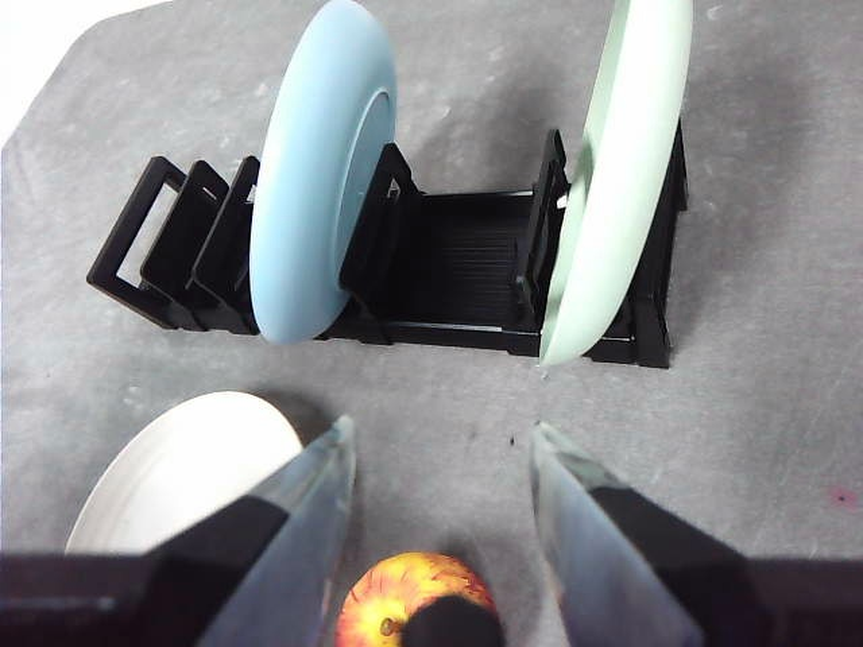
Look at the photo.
the blue plate seen at (x=333, y=113) side relative to gripper (left/right):
left
alignment offset from the gripper's centerline to the apple seen at (x=409, y=580):
0.01 metres to the left; 0.13 metres down
vertical aim offset for the blue plate seen at (x=333, y=113), gripper frame:
0.06 metres up
TCP to the apple seen at (x=409, y=580) along tool axis:
0.09 metres
